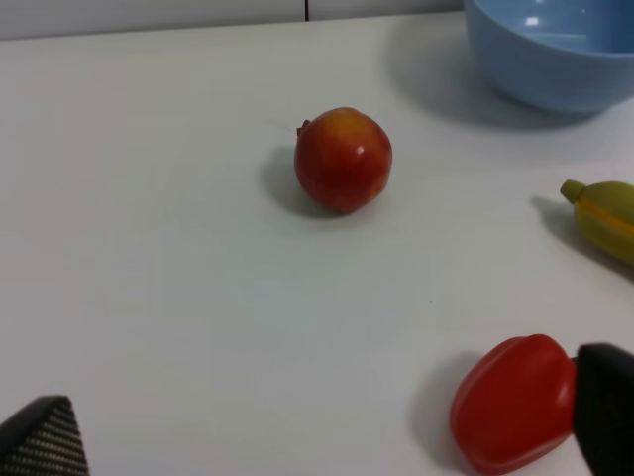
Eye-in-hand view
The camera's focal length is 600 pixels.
[request] Tell me if the red apple would slide into a 5 inches opening without touching the sides.
[reply] yes
[request] If I'm looking through this camera, how far away is the red apple? Answer in inches. Leave out the unit.
[reply] 17
